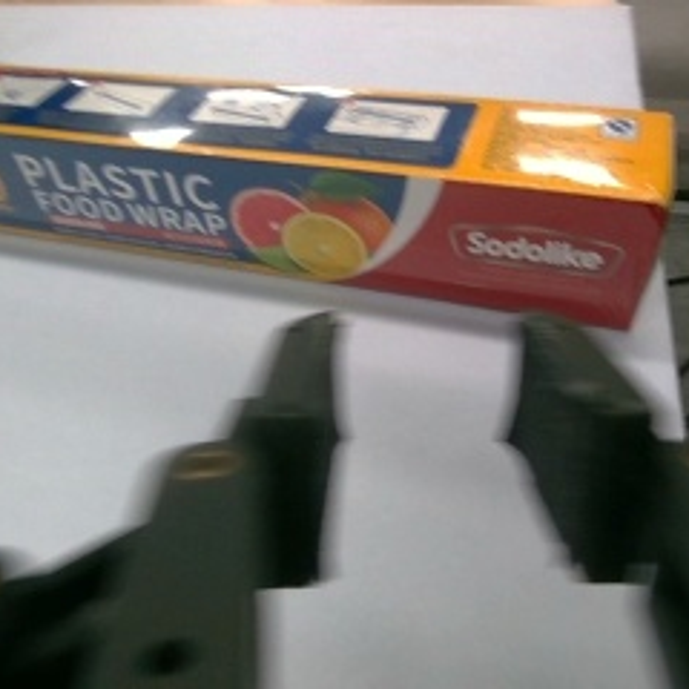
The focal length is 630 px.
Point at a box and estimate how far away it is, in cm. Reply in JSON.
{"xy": [475, 202], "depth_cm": 19.1}
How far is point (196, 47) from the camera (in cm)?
40.5
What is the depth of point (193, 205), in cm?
22.8
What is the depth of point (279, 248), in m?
0.230
